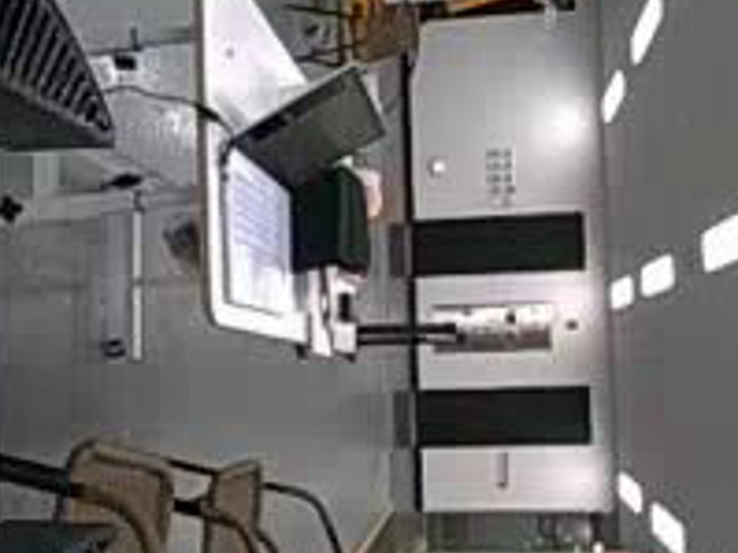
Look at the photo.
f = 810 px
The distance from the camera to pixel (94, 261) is 92 in.
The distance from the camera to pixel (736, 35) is 201 in.
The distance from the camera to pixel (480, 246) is 327 in.
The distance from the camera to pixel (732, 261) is 206 in.
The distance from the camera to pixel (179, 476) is 108 in.
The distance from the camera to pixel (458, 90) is 326 in.
